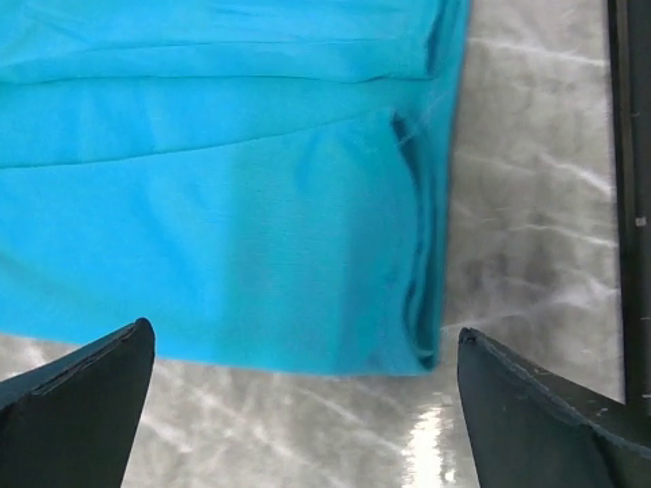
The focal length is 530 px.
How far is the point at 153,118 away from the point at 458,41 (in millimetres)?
171

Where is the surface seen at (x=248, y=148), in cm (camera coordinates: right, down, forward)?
(-3.9, -4.8, 27.2)

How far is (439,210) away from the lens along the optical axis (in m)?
0.231

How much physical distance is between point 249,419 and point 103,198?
0.155 m

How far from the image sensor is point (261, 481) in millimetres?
245

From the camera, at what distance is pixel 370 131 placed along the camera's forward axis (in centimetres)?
23.2

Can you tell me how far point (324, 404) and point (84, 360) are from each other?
147mm

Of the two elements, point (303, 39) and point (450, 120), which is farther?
point (303, 39)

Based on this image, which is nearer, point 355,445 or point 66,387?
point 66,387

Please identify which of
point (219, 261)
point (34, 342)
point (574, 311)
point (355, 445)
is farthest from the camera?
point (34, 342)

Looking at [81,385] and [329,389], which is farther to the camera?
[329,389]

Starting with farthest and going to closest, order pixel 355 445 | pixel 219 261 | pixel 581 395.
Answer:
pixel 219 261
pixel 355 445
pixel 581 395

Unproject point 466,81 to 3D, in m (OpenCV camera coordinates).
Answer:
(0.063, -0.072, 0.241)

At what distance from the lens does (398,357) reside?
0.214 meters

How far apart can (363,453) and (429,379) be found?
0.147 feet

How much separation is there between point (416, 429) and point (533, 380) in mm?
132

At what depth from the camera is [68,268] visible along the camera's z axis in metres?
0.313

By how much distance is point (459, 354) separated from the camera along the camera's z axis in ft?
0.482

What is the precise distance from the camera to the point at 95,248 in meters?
0.306

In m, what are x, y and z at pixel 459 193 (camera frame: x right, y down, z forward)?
(0.058, -0.022, 0.233)

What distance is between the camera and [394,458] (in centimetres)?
22.3

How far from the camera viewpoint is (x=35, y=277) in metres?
0.323

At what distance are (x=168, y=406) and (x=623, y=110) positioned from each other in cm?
25.1
